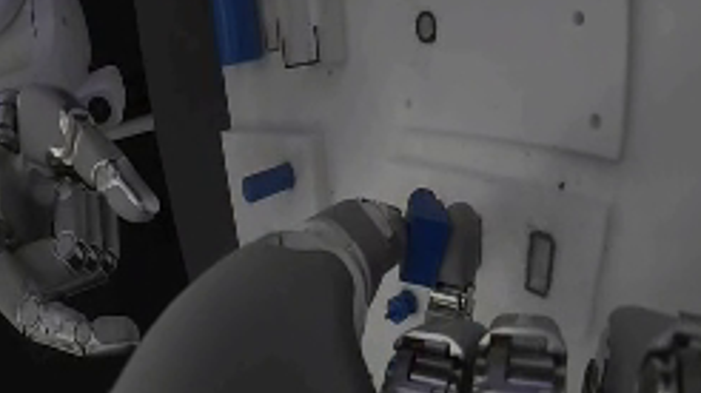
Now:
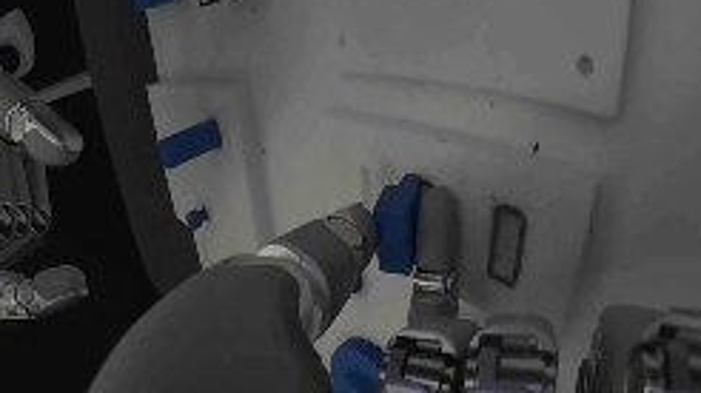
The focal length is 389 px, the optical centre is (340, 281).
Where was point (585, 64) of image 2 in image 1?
[595, 120]
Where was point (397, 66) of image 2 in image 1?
[453, 125]
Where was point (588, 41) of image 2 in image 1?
[597, 103]
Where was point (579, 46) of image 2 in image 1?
[591, 107]
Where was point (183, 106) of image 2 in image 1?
[259, 151]
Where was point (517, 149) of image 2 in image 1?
[547, 187]
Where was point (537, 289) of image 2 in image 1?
[563, 301]
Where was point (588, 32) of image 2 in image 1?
[597, 96]
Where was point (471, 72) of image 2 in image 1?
[511, 129]
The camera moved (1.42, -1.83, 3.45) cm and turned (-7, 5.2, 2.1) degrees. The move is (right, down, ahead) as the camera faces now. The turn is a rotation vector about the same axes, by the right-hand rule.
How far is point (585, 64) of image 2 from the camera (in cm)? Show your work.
Match in image 1: (595, 120)
Lens distortion: too large to triangulate
Depth by eye: about 8.6 cm
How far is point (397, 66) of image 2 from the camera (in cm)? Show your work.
Match in image 1: (453, 125)
Lens distortion: too large to triangulate
Depth by eye: about 13.0 cm
